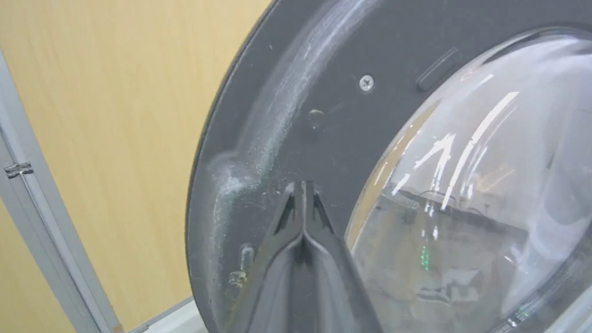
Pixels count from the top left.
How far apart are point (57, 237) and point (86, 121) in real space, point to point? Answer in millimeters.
about 149 millimeters
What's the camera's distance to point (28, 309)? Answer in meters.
about 0.349 meters
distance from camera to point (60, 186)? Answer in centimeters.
about 34.3 centimeters
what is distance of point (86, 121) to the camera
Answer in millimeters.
about 349 millimeters
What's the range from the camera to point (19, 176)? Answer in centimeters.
about 31.2 centimeters
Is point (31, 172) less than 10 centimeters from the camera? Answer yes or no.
no
